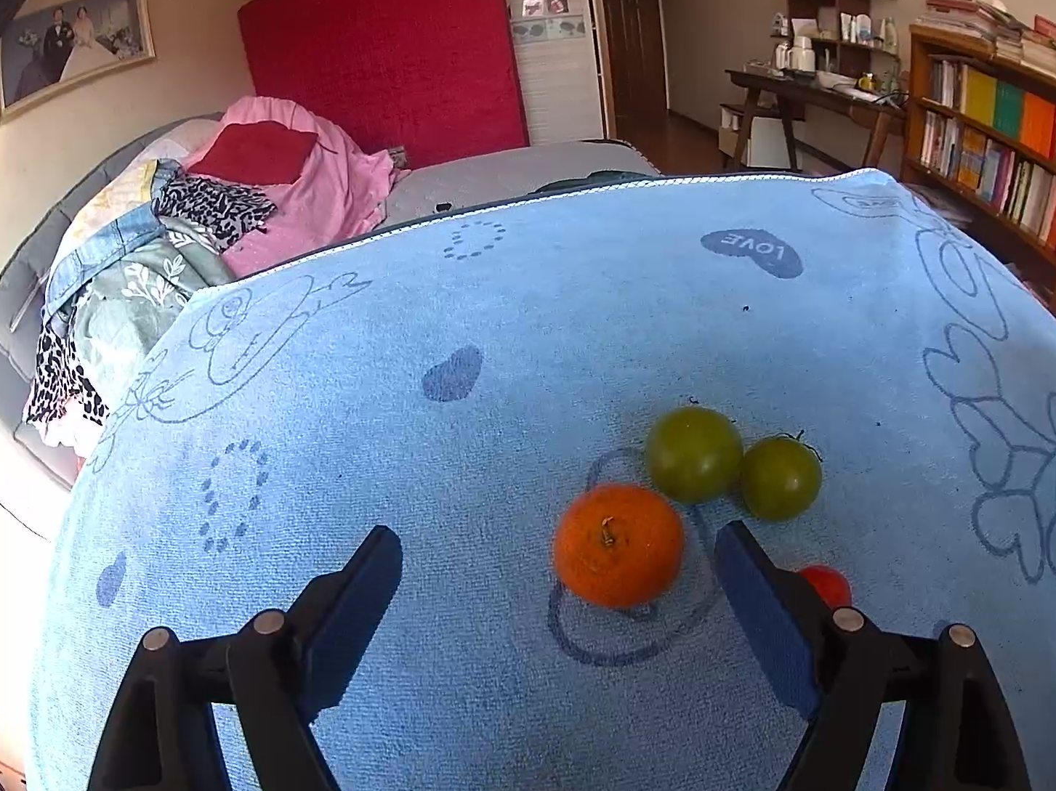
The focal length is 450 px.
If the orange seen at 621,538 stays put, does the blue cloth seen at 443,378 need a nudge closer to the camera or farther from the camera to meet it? closer
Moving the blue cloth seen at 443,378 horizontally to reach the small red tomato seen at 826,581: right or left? right
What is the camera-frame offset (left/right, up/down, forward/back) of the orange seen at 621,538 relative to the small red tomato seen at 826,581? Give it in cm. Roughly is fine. 6 left, then 2 up, then 1 forward
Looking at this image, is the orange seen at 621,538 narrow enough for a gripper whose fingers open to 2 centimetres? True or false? false
